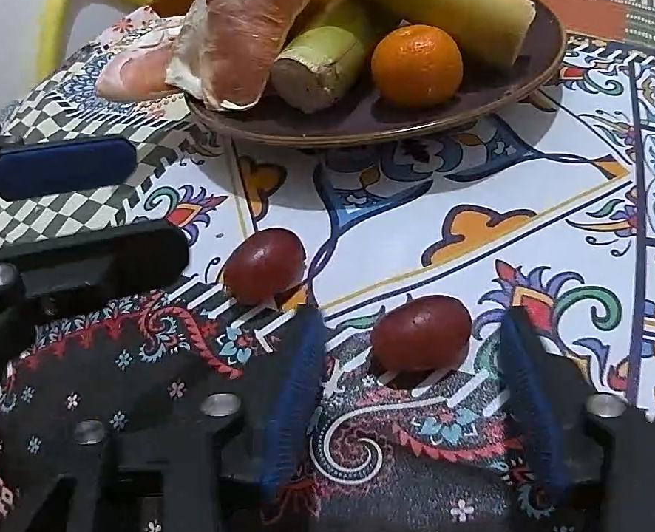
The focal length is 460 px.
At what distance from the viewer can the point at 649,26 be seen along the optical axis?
51.9 cm

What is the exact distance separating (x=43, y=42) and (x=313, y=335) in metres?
1.379

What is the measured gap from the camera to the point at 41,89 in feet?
1.207

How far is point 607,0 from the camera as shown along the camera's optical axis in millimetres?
590

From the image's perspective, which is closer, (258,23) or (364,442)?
(364,442)

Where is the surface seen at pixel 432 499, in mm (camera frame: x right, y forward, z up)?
(23, 101, -59)

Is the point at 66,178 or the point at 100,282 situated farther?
the point at 66,178

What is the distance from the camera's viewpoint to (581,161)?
154 mm

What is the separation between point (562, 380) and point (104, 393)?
137 millimetres

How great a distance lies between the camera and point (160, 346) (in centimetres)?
14.5

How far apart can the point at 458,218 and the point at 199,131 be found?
0.143 metres

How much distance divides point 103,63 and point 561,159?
1.177ft

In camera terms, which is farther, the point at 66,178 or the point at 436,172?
the point at 436,172

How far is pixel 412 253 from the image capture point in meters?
0.148

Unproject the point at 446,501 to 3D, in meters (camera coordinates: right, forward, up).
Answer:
(0.027, 0.100, -0.059)

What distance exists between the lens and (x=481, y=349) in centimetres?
12.3

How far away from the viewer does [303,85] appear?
0.563ft
